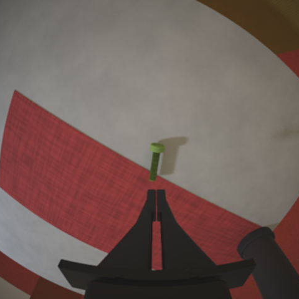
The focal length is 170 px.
Is the spot at (22,17) nearer the camera than the spot at (280,186) is?

yes

Is the spot at (27,185) nearer the camera than the spot at (254,57) is?

no

Measure how far the bolt near (156,150) and the spot at (22,17) are from each other.

roughly 316 mm

is the spot at (225,129) closer than 500 mm to the camera

yes

